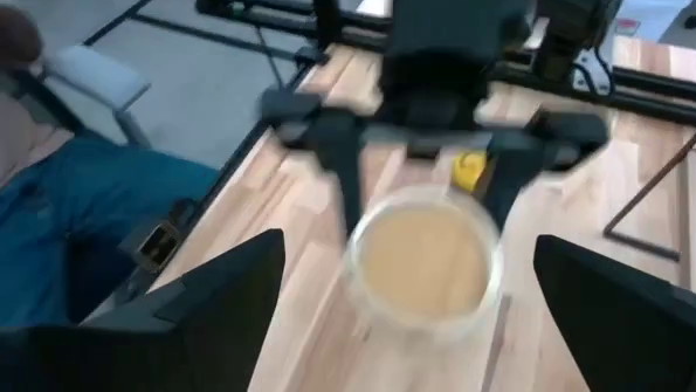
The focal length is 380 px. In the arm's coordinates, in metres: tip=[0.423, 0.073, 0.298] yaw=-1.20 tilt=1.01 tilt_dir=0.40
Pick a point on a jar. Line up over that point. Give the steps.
Jar: pixel (427, 258)
Going straight down, the gripper lands at: (407, 297)
Gap right in the image ~ 0.009 m
Gap up in the image ~ 0.015 m
Image right, in the arm's axes = (cos(yaw), sin(yaw)) = (cos(-1.20), sin(-1.20)) = (0.362, -0.932)
Image up, in the arm's axes = (-sin(yaw), cos(yaw)) = (0.932, 0.362)
Move = gap right * image right + gap up * image up = 0.009 * (0.362, -0.932) + 0.015 * (0.932, 0.362) = (0.017, -0.003) m
New position = tip + move = (0.423, 0.073) + (0.017, -0.003) = (0.440, 0.070) m
Length of the move = sqrt(0.017**2 + (-0.003)**2) = 0.017 m
Lined up before moving (within 0.02 m)? 0.017 < 0.02, so yes
